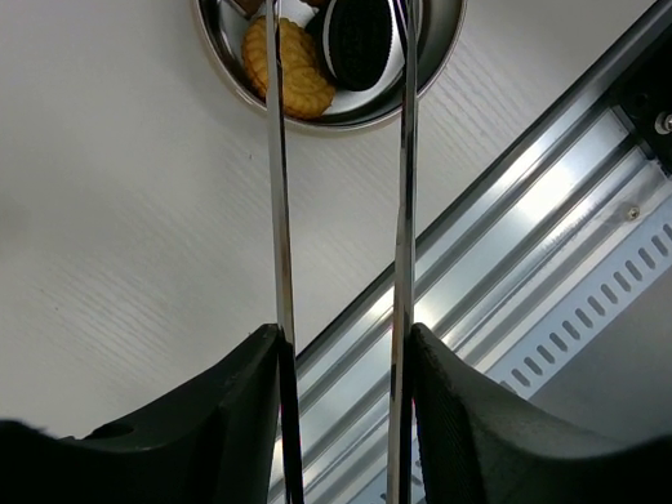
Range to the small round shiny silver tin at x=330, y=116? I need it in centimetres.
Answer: 24.3cm
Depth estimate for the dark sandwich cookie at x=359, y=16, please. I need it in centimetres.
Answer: 22.0cm
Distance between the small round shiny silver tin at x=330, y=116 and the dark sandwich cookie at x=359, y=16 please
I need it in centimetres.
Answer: 4.6cm
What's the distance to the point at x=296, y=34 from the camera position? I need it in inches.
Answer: 8.9in
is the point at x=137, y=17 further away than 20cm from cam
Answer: yes
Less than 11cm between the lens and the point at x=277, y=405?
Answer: no
